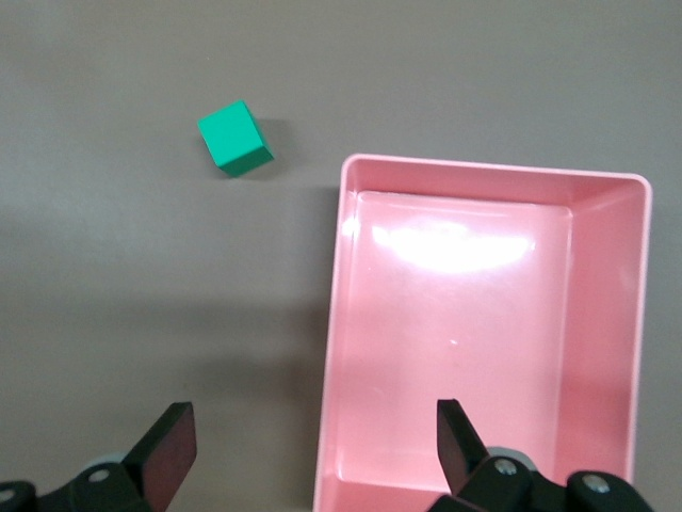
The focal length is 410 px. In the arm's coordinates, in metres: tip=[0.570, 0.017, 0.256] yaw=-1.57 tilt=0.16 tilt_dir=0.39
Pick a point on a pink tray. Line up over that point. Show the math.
Pink tray: pixel (488, 292)
Spot straight below the gripper: (346, 325)
Gap right in the picture: about 0.145 m
Gap up in the picture: about 0.032 m
Picture right, in the arm's axes = (cos(yaw), sin(yaw)) = (cos(-1.57), sin(-1.57)) = (0.001, -1.000)
Picture up, in the arm's axes = (-sin(yaw), cos(yaw)) = (1.000, 0.001)
Move = gap right * picture right + gap up * picture up = 0.145 * (0.001, -1.000) + 0.032 * (1.000, 0.001) = (0.032, -0.145) m
Goal = tip + move = (0.570, 0.017) + (0.032, -0.145) = (0.602, -0.128) m
Length of the move = sqrt(0.032^2 + (-0.145)^2) = 0.148 m
Lined up to begin with (within 0.02 m)? 0.148 >= 0.02, so no
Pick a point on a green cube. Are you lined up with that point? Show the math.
Green cube: pixel (236, 141)
Spot straight below the gripper: (346, 325)
Gap right in the picture: about -0.098 m
Gap up in the picture: about 0.178 m
Picture right, in the arm's axes = (cos(yaw), sin(yaw)) = (cos(-1.57), sin(-1.57)) = (0.001, -1.000)
Picture up, in the arm's axes = (-sin(yaw), cos(yaw)) = (1.000, 0.001)
Move = gap right * picture right + gap up * picture up = -0.098 * (0.001, -1.000) + 0.178 * (1.000, 0.001) = (0.178, 0.098) m
Goal = tip + move = (0.570, 0.017) + (0.178, 0.098) = (0.748, 0.115) m
Length of the move = sqrt(0.178^2 + 0.098^2) = 0.203 m
Lined up (within 0.02 m)? 0.203 >= 0.02, so no
